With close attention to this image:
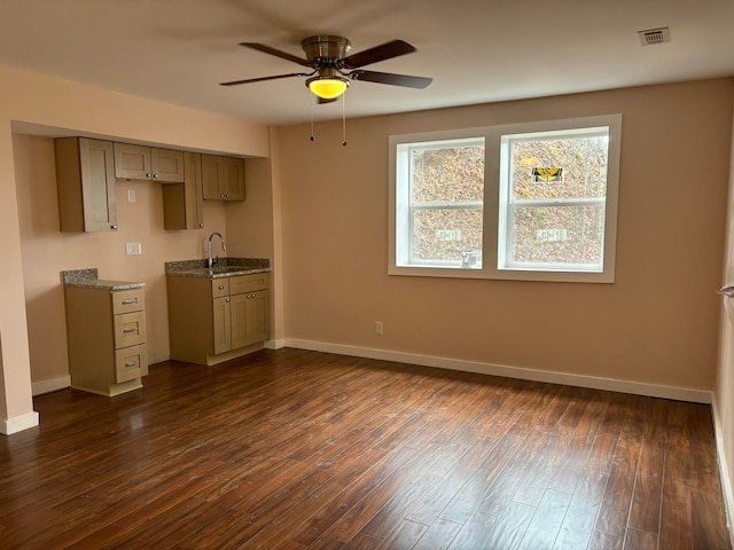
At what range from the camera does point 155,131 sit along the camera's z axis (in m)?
4.41

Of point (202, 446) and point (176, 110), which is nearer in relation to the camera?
point (202, 446)

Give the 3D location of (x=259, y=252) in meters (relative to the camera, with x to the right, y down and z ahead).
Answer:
(-1.20, -0.25, 5.76)

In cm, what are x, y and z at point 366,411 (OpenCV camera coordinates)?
(0, 102, 385)

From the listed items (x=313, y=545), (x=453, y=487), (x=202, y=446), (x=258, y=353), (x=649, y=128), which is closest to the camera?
(x=313, y=545)

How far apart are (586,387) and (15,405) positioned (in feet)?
14.1

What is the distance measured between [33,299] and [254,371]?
1.92 meters

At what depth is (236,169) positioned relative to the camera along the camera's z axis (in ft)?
18.5

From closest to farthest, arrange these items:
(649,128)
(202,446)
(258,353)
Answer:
(202,446) → (649,128) → (258,353)

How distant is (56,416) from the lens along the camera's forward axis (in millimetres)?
3766

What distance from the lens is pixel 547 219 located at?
14.8 feet

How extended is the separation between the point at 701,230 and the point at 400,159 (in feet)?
8.54

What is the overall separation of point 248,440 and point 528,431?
1.86m

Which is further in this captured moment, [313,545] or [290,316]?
[290,316]

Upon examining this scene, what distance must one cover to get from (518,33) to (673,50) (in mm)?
1043

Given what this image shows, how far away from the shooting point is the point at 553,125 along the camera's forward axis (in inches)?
169

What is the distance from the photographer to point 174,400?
4098 millimetres

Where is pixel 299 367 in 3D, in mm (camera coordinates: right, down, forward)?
(-656, 902, 5039)

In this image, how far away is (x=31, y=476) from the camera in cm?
287

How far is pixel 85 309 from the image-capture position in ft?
14.1

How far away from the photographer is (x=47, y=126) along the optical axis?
12.1ft

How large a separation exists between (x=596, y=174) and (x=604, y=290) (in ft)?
3.18

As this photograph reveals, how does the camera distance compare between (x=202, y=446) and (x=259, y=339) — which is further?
(x=259, y=339)
